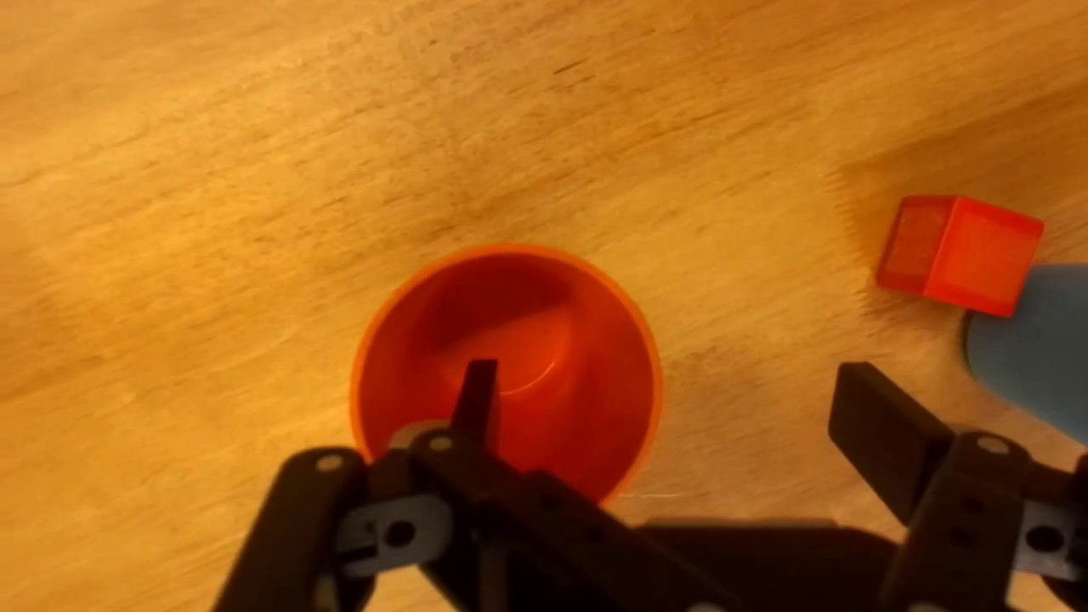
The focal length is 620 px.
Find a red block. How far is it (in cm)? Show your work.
Position in the image: (969, 256)
Edge pixels: (944, 302), (975, 199)
Apparent size = √((975 - 944)² + (302 - 199)²) = 108 px
Actual size ≈ 3.7 cm
Depth = focal length · actual size / apparent size = 620 · 3.7 / 108 = 21.2 cm
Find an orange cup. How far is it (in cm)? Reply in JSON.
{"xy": [586, 399], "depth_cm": 21.1}
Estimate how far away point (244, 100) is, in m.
0.22
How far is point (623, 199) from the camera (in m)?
0.24
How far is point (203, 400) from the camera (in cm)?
23.5
